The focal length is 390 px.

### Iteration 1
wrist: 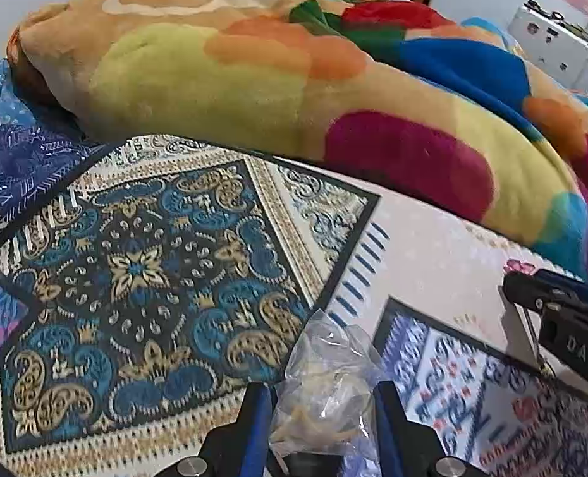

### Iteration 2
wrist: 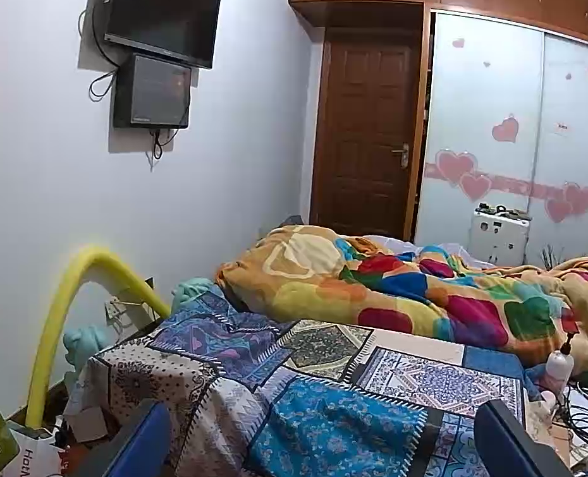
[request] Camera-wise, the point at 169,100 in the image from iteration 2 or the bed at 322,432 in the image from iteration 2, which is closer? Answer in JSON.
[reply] {"value": "bed at 322,432 in the image from iteration 2"}
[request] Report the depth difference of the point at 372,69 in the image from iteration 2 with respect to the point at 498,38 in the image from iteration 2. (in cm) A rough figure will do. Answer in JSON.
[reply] {"value_cm": 93}
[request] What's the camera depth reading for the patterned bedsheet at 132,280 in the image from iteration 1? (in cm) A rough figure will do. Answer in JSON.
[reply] {"value_cm": 18}
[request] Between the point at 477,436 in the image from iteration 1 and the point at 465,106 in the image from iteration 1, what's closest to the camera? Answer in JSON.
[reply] {"value": "point at 477,436 in the image from iteration 1"}
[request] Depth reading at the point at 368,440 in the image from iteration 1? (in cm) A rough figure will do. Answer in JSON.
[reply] {"value_cm": 12}
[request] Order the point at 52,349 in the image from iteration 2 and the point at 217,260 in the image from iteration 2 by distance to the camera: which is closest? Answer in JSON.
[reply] {"value": "point at 52,349 in the image from iteration 2"}
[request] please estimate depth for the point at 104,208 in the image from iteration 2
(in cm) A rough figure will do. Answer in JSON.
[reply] {"value_cm": 137}
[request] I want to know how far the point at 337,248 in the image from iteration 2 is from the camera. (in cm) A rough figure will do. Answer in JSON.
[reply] {"value_cm": 127}
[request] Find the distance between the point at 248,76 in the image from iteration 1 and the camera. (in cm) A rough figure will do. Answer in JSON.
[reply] {"value_cm": 29}
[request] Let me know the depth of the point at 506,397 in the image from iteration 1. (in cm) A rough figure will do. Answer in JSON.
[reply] {"value_cm": 16}
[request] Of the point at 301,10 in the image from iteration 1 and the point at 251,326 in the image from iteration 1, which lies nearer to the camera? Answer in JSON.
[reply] {"value": "point at 251,326 in the image from iteration 1"}
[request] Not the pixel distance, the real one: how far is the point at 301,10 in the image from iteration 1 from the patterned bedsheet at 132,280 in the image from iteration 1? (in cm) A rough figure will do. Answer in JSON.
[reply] {"value_cm": 34}
